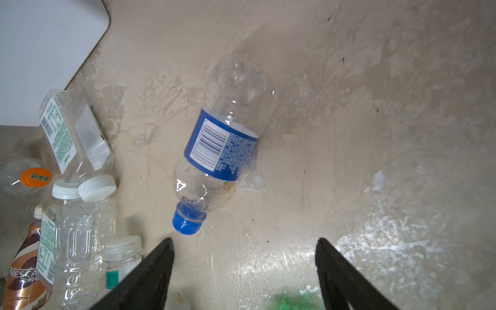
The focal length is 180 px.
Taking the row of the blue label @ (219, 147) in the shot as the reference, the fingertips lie below it.
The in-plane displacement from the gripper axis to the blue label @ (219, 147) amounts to 1.9 cm left and 2.7 cm up.
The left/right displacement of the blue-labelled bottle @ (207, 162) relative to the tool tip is 2.9 cm left.
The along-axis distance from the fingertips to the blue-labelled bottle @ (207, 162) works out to 6.4 cm.
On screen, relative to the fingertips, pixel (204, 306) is lower.
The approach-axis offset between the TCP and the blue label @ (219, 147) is 6.7 cm.
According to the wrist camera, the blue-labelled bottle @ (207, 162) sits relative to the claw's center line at 1.6 cm up.
